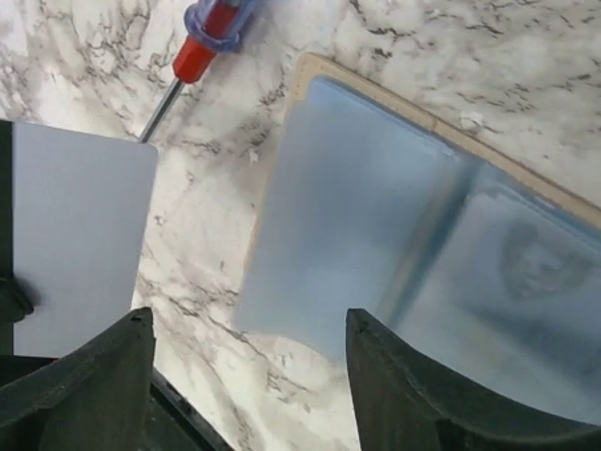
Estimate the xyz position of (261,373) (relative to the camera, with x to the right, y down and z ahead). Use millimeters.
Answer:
(-20, 75, 259)

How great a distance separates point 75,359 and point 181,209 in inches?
7.26

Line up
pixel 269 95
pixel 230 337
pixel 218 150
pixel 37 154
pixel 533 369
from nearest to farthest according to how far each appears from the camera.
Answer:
pixel 37 154, pixel 533 369, pixel 269 95, pixel 218 150, pixel 230 337

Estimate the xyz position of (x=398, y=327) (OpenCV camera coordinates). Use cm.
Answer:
(3.3, 3.5, 18.0)

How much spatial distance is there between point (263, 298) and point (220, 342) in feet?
0.179

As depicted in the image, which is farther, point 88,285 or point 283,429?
point 283,429

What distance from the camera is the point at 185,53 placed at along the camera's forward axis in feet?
0.707

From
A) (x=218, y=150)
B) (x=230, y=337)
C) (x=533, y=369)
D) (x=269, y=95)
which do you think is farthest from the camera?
(x=230, y=337)

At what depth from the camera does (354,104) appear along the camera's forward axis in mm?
179

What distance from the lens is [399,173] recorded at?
0.170 m

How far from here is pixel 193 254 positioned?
0.281 m

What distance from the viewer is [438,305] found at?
0.166 metres

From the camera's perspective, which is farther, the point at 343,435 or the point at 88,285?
the point at 343,435

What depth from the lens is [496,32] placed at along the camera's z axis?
14.7cm

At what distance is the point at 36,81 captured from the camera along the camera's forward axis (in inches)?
15.29

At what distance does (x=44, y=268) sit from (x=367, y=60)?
0.121 m

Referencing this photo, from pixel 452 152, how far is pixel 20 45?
37.4 cm

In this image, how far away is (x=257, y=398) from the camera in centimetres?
26.7

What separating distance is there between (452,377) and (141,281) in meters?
0.274

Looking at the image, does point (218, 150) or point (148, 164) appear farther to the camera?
point (218, 150)

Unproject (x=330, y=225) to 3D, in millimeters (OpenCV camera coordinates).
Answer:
(11, 0, 201)

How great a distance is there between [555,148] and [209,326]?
0.201 meters

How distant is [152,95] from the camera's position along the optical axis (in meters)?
0.276
